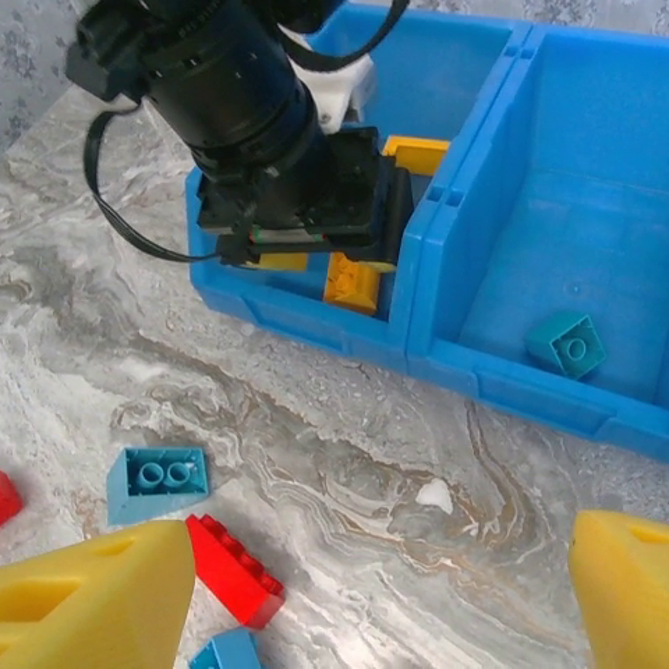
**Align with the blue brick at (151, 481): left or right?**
Left.

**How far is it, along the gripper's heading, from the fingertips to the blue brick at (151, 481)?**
Around 0.184 m.

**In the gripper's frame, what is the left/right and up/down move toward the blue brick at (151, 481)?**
Left: 0.132 m and down: 0.143 m.

